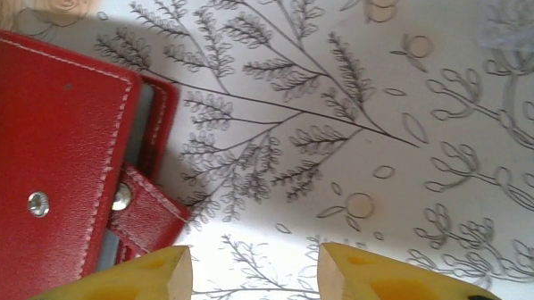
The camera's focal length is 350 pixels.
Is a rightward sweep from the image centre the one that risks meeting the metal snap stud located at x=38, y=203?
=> no
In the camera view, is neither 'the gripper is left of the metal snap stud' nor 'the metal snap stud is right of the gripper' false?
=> no
